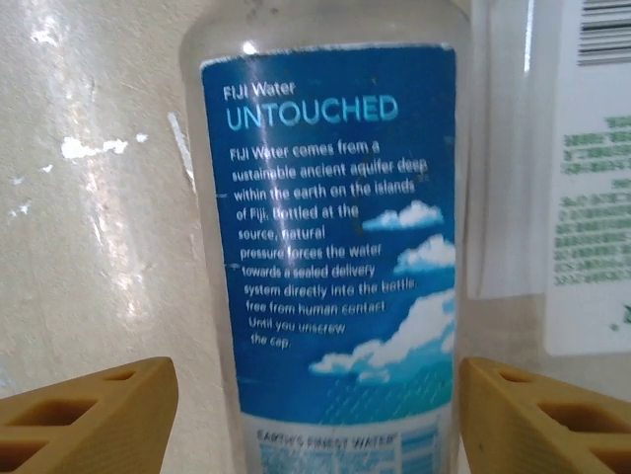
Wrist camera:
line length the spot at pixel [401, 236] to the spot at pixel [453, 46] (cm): 3.1
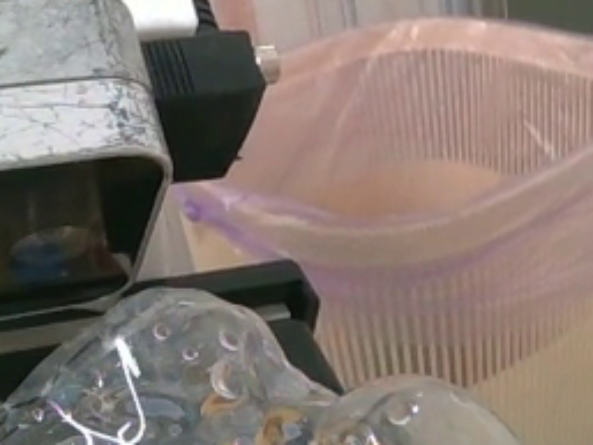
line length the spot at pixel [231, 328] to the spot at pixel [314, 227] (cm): 32.5
